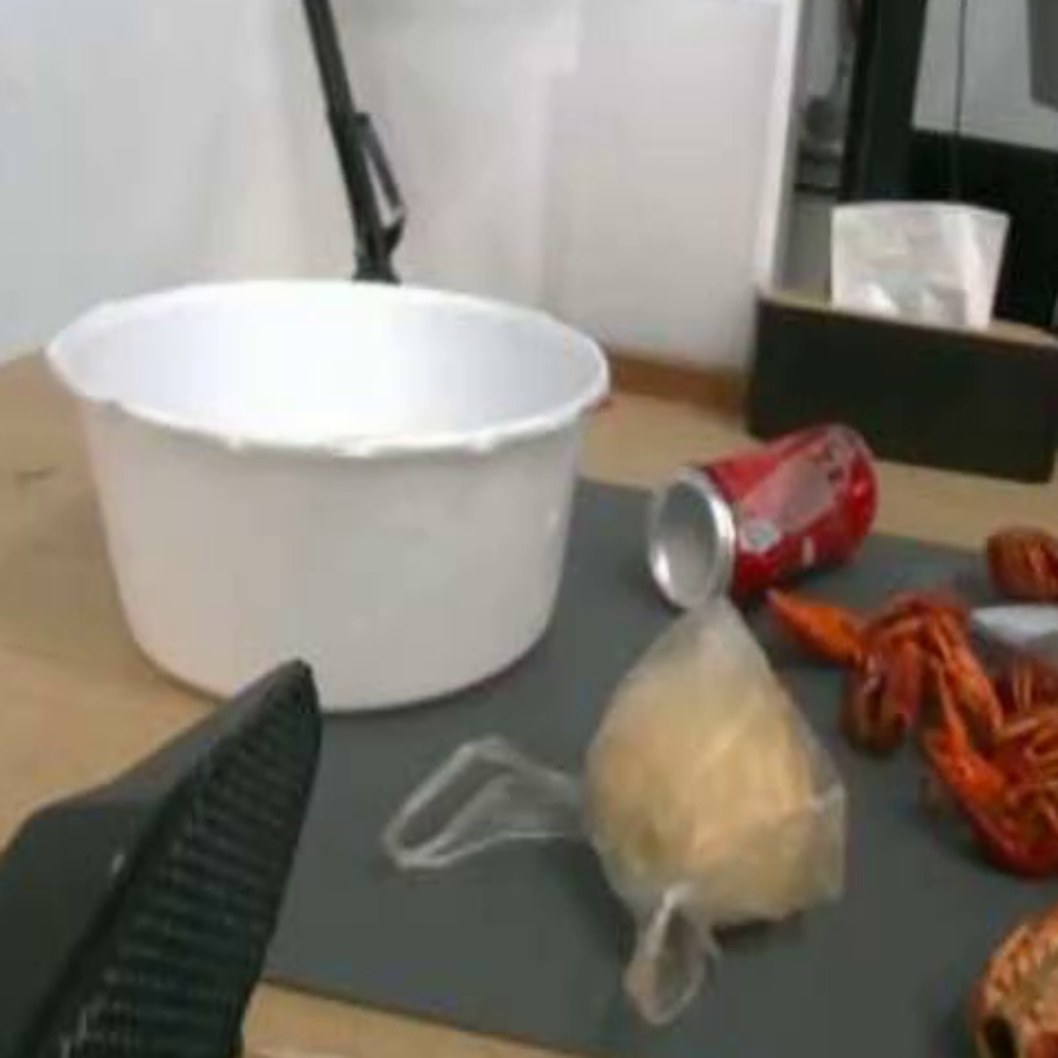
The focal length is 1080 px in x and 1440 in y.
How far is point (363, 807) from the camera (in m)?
0.38
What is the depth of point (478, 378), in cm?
57.2
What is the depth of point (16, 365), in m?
0.73
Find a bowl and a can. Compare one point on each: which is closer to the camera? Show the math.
Bowl: pixel (330, 478), depth ≈ 37.7 cm
Can: pixel (769, 513), depth ≈ 54.1 cm
Depths: 37.7 < 54.1
Closer to the camera: bowl
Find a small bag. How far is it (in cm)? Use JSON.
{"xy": [714, 785], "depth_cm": 32.5}
